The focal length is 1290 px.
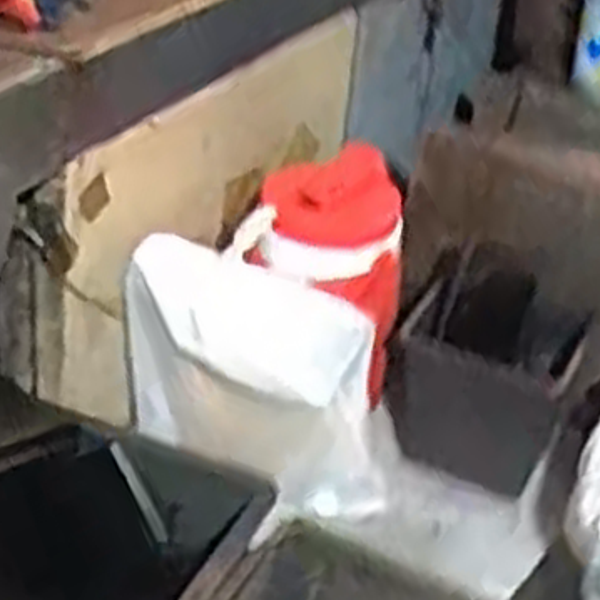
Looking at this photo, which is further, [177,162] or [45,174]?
[177,162]

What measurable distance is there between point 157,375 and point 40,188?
0.604 ft

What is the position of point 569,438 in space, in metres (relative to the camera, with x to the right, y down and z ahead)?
(0.211, 0.109, 1.033)

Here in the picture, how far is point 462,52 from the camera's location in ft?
4.577

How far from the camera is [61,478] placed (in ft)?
2.984

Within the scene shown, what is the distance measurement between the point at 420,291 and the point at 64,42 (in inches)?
14.30

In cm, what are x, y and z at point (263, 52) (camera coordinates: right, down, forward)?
(-2.9, -19.7, 102.9)

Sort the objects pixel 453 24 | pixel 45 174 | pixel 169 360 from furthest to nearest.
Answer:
pixel 453 24 > pixel 169 360 > pixel 45 174

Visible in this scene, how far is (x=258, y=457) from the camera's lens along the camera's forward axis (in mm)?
955

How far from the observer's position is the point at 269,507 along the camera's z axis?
0.923 m

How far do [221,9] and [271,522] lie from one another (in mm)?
383

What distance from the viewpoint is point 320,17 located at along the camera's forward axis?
3.578 feet

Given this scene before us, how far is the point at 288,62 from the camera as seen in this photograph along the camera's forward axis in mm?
1065

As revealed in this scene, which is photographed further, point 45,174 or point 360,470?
point 360,470

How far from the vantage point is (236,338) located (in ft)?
3.025

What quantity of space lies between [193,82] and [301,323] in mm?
200

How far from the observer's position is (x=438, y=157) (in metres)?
1.061

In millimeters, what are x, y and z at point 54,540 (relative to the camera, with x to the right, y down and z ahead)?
(-172, 168, 898)

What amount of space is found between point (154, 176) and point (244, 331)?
0.456 ft

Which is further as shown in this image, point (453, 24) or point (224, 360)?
point (453, 24)

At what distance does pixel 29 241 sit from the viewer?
35.64 inches

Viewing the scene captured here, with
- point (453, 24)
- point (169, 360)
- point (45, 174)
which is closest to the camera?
point (45, 174)

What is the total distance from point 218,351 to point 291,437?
0.081 meters
